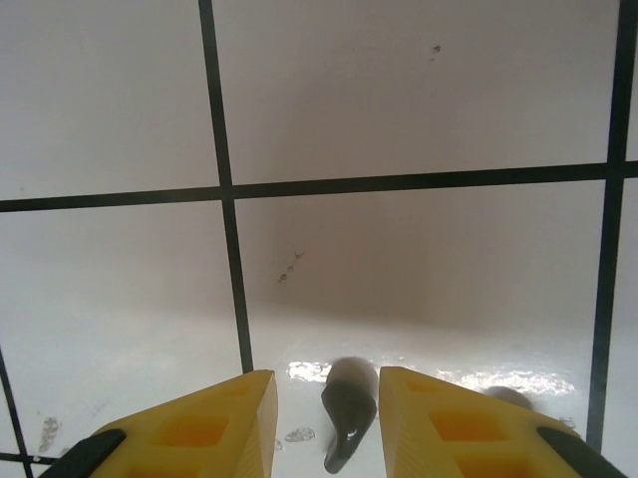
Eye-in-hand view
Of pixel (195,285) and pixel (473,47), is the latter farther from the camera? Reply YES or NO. NO
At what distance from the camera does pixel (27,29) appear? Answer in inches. Roughly 5 inches.
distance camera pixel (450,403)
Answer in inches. Its depth is about 3 inches.
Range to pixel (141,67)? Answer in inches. That's 4 inches.
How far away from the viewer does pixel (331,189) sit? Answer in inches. I'd say 4 inches.
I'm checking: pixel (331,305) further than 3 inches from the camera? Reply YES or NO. YES
